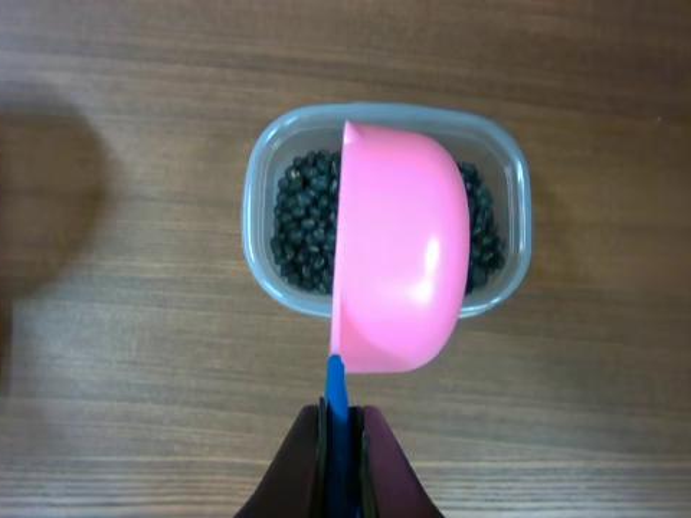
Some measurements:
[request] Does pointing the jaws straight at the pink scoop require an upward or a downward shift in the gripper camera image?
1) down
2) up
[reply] 2)
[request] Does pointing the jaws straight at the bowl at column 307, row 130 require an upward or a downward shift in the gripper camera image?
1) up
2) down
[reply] 1)
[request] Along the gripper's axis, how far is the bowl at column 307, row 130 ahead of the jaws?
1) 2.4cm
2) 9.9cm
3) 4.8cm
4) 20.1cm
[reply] 4)
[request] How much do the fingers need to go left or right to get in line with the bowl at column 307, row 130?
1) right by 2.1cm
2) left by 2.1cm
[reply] 2)
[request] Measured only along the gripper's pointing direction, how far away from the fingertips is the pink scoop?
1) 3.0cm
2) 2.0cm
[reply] 1)
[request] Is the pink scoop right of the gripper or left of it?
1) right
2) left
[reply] 1)
